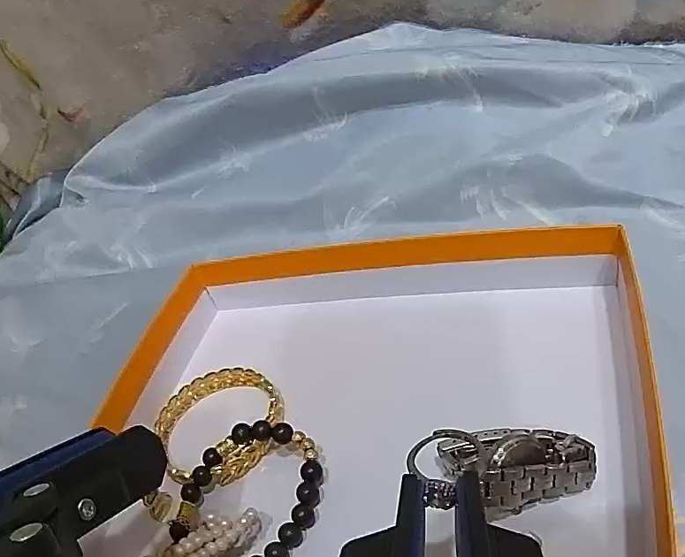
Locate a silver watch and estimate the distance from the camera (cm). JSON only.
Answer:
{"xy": [526, 461], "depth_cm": 14.7}

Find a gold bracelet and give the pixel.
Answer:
(216, 397)

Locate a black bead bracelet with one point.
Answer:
[284, 516]

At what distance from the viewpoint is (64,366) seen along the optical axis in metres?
0.307

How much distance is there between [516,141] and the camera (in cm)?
27.6

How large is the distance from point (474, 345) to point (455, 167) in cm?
11.5

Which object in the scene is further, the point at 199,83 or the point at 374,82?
the point at 199,83

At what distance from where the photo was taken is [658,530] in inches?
4.38

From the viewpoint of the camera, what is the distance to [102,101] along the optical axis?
1.512 feet

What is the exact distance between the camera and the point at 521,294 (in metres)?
0.224

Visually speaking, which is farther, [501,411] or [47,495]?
[501,411]

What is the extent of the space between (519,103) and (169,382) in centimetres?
23.4

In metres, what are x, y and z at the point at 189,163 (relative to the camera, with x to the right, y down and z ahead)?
(-0.116, -0.088, 0.397)

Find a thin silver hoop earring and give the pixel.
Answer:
[430, 459]

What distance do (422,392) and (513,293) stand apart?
6.2 cm

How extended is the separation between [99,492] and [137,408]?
0.371ft

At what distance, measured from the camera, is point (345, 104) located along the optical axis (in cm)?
33.0

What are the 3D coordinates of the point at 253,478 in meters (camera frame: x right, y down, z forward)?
(-0.035, 0.073, 0.195)

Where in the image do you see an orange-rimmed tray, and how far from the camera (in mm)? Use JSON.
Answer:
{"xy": [401, 246], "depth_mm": 235}

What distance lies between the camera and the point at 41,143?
508 millimetres

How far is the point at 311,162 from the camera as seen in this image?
33.7cm

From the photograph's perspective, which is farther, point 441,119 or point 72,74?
point 72,74
